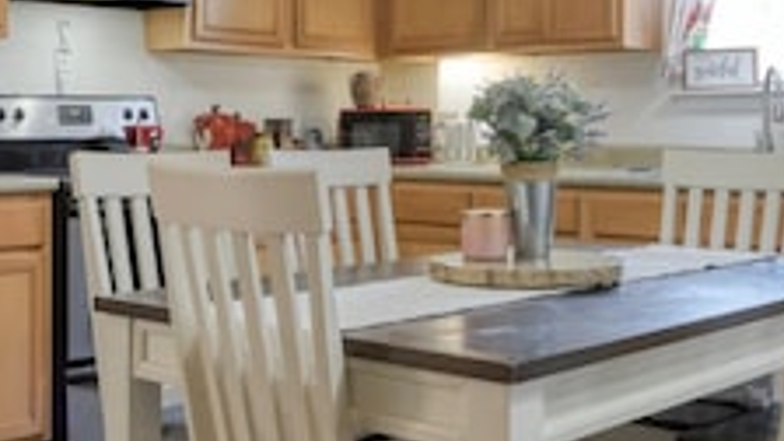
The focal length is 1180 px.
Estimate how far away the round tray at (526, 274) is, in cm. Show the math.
Edges: (429, 271), (622, 271)
Actual span ~ 36.3 cm
Apparent span = 622 - 429 = 193 px
Distance = focal length * actual span / apparent span = 1180 * 36.3 / 193 = 221.9 cm
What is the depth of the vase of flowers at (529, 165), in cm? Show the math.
Edges: (533, 74), (533, 264)
Actual span ~ 36.4 cm
Apparent span = 264 - 74 = 190 px
Distance = focal length * actual span / apparent span = 1180 * 36.4 / 190 = 226.1 cm
